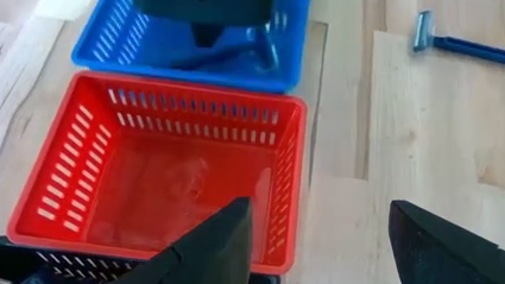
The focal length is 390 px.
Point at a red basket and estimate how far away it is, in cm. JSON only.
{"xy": [159, 184], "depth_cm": 27.7}
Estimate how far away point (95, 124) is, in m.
0.264
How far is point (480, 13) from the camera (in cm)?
39.0
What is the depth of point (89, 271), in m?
0.215
